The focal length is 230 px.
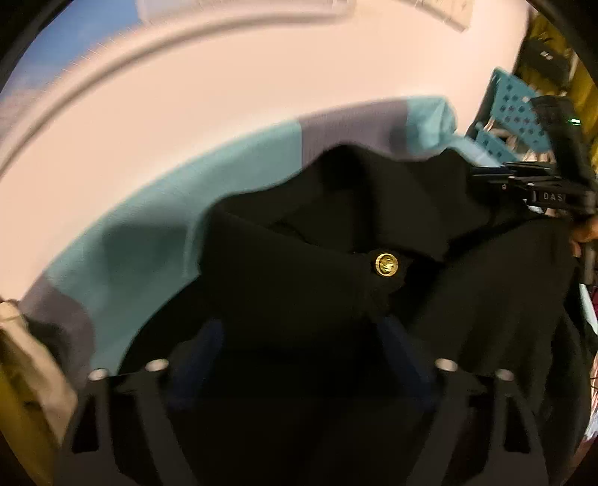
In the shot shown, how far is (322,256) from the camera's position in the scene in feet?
0.398

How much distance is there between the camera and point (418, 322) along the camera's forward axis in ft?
0.398

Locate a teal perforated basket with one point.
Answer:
(519, 111)

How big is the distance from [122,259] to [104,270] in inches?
0.99

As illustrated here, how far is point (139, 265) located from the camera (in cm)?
16.5

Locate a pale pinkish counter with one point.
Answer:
[261,75]

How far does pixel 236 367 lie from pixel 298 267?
0.066 m

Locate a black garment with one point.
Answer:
[336, 232]

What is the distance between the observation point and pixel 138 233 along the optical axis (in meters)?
0.151

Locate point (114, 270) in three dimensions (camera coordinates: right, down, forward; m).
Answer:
(-0.166, 0.013, 0.157)

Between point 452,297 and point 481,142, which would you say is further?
point 481,142

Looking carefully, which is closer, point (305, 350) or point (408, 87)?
point (305, 350)

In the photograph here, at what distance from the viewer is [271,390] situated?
0.356 ft

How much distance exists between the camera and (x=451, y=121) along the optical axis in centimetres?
28.3

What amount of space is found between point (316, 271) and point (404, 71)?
0.260m

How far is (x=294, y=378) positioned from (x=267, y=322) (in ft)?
0.113

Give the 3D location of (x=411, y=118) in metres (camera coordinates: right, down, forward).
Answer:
(0.151, -0.186, 0.246)

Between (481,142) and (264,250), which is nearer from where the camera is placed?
(264,250)

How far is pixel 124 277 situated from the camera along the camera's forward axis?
164 millimetres

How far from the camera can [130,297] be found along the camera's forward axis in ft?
0.570
